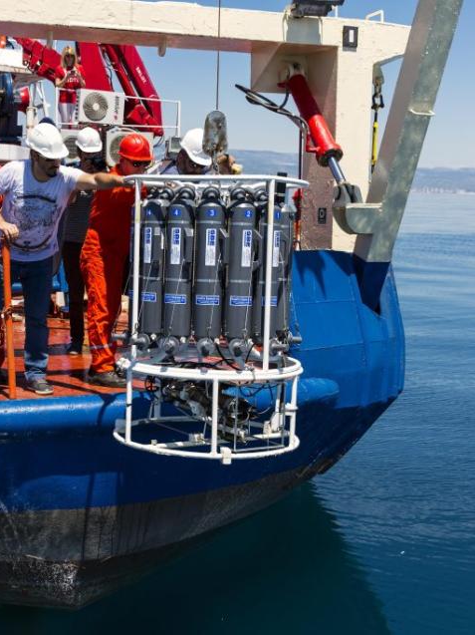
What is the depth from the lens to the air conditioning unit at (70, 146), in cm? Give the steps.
Edges: (69, 129), (69, 163)
Actual size across the line of sight ~ 38.8 cm
Size in pixels = 163 - 129 = 34 px
Focal length ~ 1010 px
Distance = focal length * actual size / size in pixels = 1010 * 38.8 / 34 = 1152.6 cm
